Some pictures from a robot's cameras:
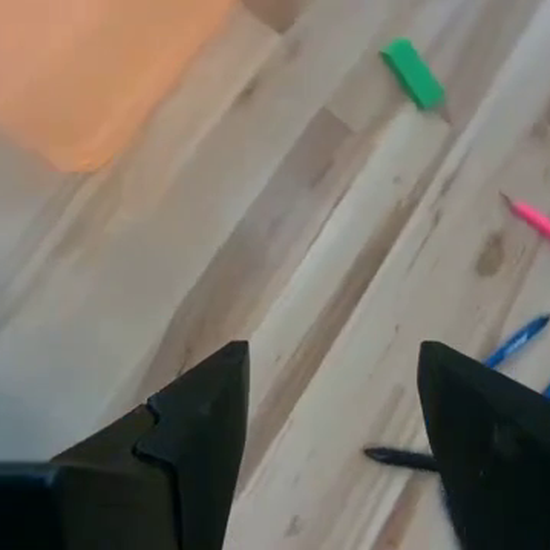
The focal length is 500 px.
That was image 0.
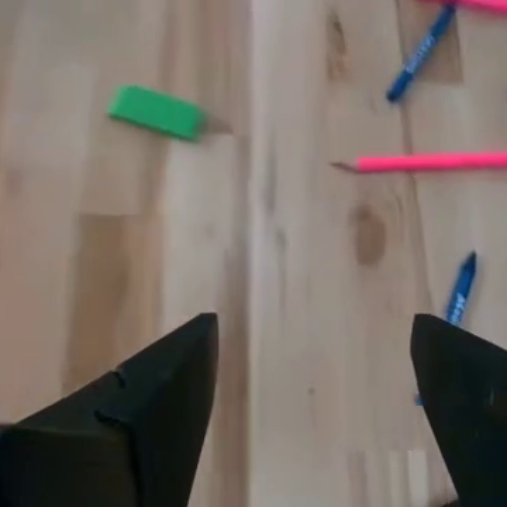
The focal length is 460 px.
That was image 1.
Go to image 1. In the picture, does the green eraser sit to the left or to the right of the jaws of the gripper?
Left
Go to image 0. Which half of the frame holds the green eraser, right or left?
Right
